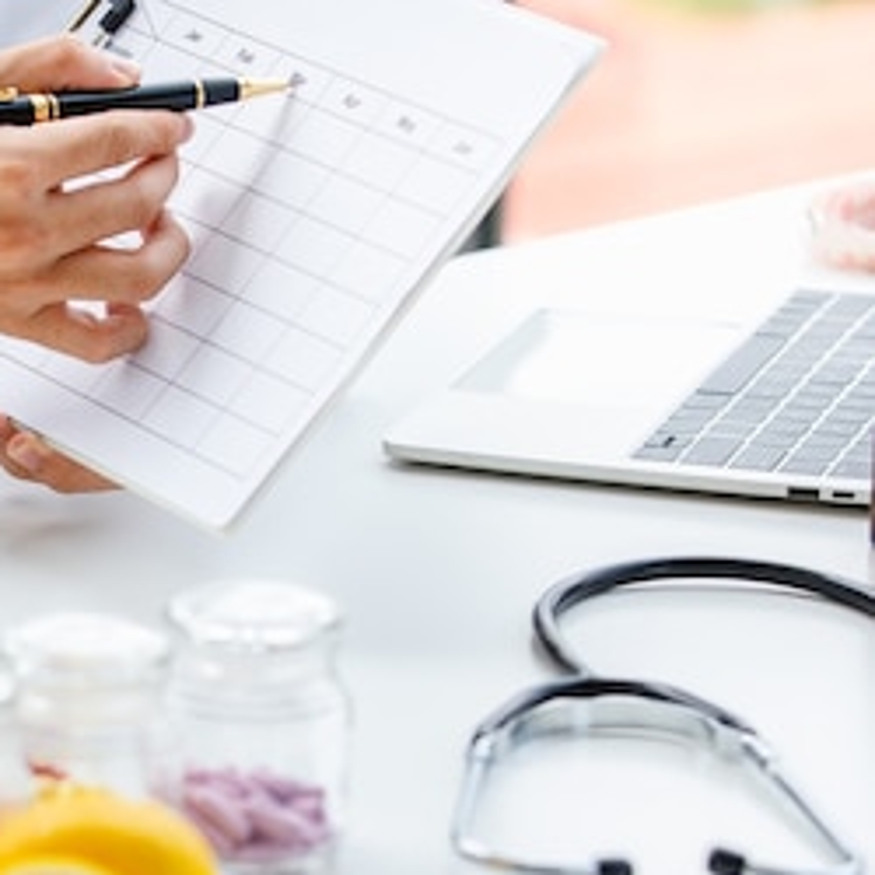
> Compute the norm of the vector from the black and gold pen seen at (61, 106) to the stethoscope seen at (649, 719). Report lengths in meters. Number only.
0.32
